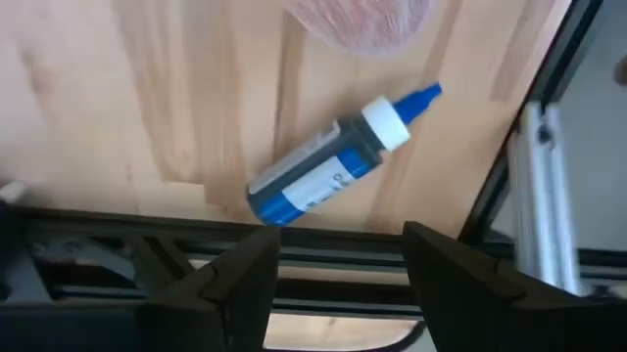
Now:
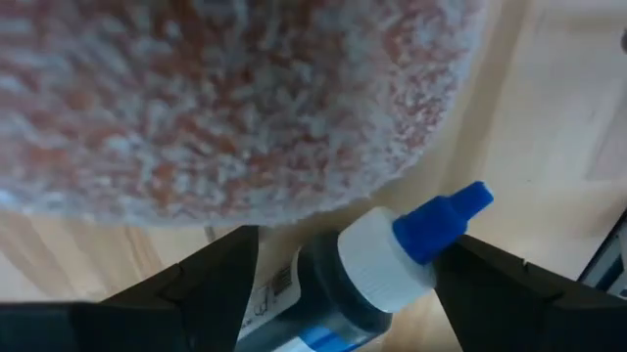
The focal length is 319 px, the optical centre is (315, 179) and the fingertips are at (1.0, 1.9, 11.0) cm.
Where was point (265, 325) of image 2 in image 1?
[319, 149]
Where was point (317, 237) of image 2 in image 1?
[343, 114]
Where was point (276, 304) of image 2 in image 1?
[324, 140]
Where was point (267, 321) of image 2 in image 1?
[320, 148]
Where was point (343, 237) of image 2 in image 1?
[365, 113]
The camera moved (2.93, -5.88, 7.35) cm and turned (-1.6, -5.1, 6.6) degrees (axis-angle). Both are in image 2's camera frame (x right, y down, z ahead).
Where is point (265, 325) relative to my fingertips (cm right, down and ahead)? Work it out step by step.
In image 1: (319, 149)
Lens distortion: small
Corrected for the turn = (319, 149) rotated by (1.6, 5.1, -6.6) degrees = (343, 138)
Shift in y = 138 - 325 = -187 px
Pixels from centre = 138 - 179 = -41 px
Depth = (focal length * move down - pixels from centre * move ahead) / shift = (319 * (-5.88) - (-41) * 7.35) / (-187) = (-1875.72 - (-301.35)) / (-187) = -1574.37 / (-187) = 8.4 cm
Right of the camera = (x - centre x) * depth / focal length = (265 - 315) * 8.4 / 319 = -1.3 cm
Down from the camera = (y - centre y) * depth / focal length = (325 - 179) * 8.4 / 319 = 3.8 cm
Offset = (right, down, depth) - fingertips = (-1.3, 3.8, 8.4) - (1.0, 1.9, 11.0) = (-2.3, 1.9, -2.6) cm
If I closed now, would that point be between the fingertips? maybe
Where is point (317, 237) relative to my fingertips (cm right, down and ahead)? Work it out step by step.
In image 1: (343, 114)
Lens distortion: small
Corrected for the turn = (343, 114) rotated by (1.6, 5.1, -6.6) degrees = (364, 99)
Shift in y = 99 - 237 = -138 px
Pixels from centre = 99 - 179 = -80 px
Depth = (focal length * move down - pixels from centre * move ahead) / shift = (319 * (-5.88) - (-80) * 7.35) / (-138) = (-1875.72 - (-588)) / (-138) = -1287.72 / (-138) = 9.3 cm
Right of the camera = (x - centre x) * depth / focal length = (317 - 315) * 9.3 / 319 = 0.1 cm
Down from the camera = (y - centre y) * depth / focal length = (237 - 179) * 9.3 / 319 = 1.7 cm
Offset = (right, down, depth) - fingertips = (0.1, 1.7, 9.3) - (1.0, 1.9, 11.0) = (-0.9, -0.2, -1.7) cm
If I closed now, would that point be between the fingertips? yes
